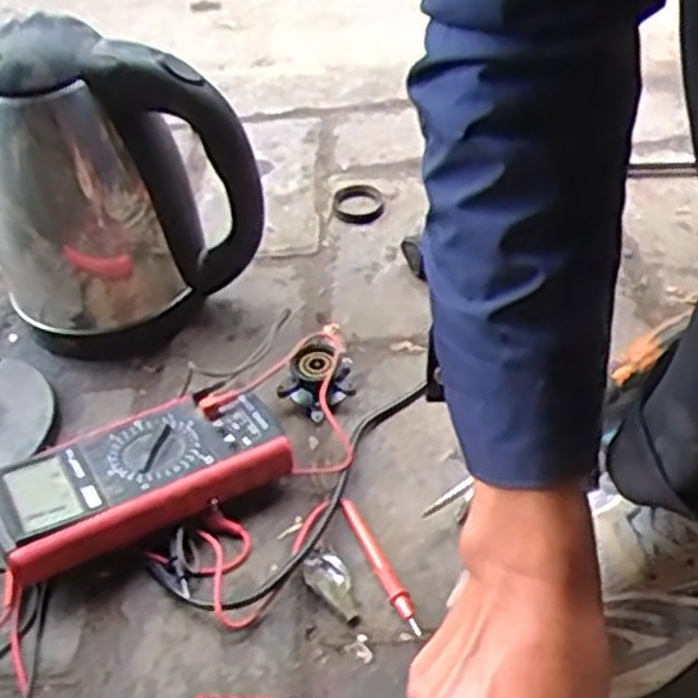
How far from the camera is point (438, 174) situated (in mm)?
384

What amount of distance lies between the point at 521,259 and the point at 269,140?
583 millimetres

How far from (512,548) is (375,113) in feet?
2.10

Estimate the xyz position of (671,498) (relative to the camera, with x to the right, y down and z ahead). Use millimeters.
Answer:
(130, 60, 363)

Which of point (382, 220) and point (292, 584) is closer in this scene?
point (292, 584)

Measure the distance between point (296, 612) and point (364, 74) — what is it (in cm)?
68.3

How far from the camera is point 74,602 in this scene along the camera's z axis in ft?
1.79

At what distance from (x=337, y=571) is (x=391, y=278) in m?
0.29

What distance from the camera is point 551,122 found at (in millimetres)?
357

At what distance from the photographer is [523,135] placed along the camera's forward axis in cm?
35.9

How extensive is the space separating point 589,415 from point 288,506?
0.24 m

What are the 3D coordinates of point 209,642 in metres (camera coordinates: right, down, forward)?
(-0.080, 0.169, 0.518)

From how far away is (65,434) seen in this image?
64.2 cm

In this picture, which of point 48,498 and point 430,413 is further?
point 430,413

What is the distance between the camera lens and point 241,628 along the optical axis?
1.697 ft

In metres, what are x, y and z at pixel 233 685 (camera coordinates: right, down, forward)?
(-0.063, 0.184, 0.493)

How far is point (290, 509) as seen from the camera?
22.96 inches

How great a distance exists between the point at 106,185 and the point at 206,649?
351 millimetres

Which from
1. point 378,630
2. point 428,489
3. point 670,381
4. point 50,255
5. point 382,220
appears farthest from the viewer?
point 382,220

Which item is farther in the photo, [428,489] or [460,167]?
[428,489]

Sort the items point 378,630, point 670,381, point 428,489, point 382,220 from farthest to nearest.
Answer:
point 382,220 > point 428,489 > point 378,630 > point 670,381

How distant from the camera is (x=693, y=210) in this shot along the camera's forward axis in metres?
0.77

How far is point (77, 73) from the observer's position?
58.8 cm
